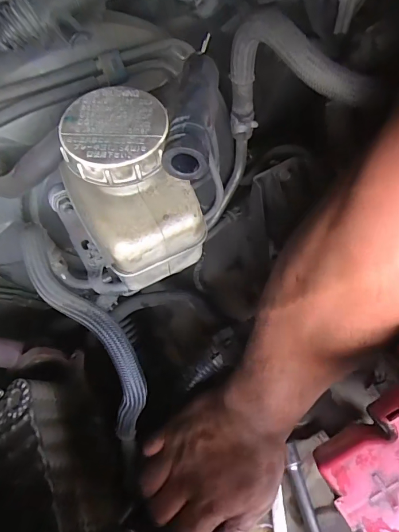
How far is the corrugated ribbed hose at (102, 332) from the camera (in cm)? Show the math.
Edge pixels: (31, 224), (139, 416)
True span ≈ 14.9 cm
Apparent span = √((139 - 31)² + (416 - 224)²) = 220 px
Focal length ≈ 390 px
Depth = focal length × true span / apparent span = 390 × 14.9 / 220 = 26.4 cm
